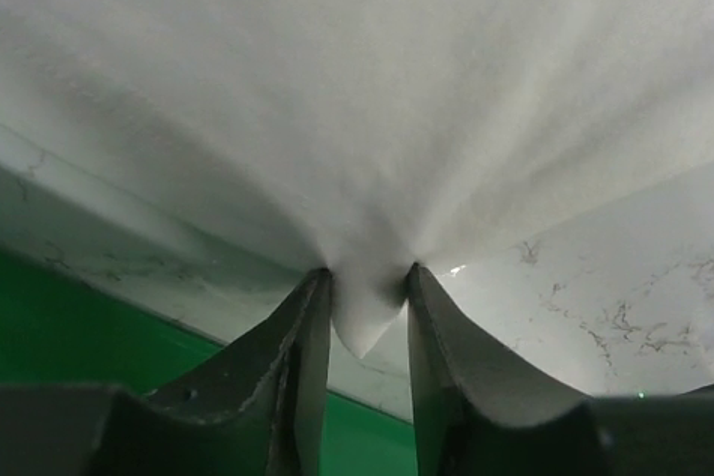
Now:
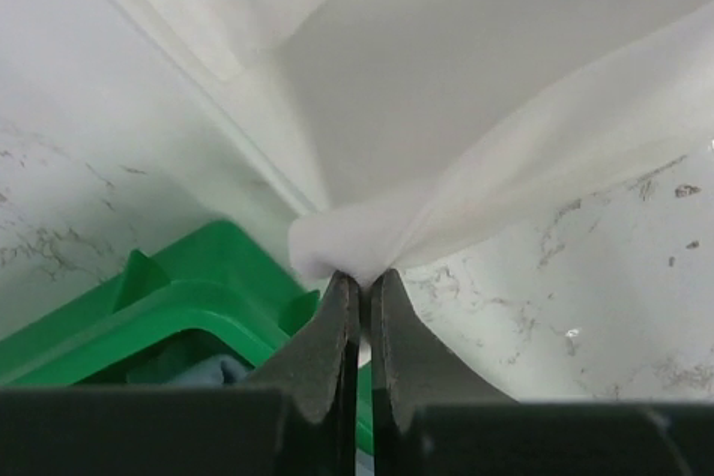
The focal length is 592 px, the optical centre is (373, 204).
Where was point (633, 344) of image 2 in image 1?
[650, 231]
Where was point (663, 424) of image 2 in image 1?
on the gripper
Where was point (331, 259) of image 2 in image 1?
moved
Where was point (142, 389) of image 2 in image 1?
on the gripper
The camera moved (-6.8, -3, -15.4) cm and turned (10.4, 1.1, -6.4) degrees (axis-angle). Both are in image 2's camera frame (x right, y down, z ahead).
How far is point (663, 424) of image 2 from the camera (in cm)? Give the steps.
Same point in image 1: it moves with the camera, so can't triangulate
Depth: about 3.2 cm
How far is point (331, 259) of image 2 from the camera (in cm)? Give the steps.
Same point in image 1: it moved, so can't triangulate
Depth: about 15.6 cm
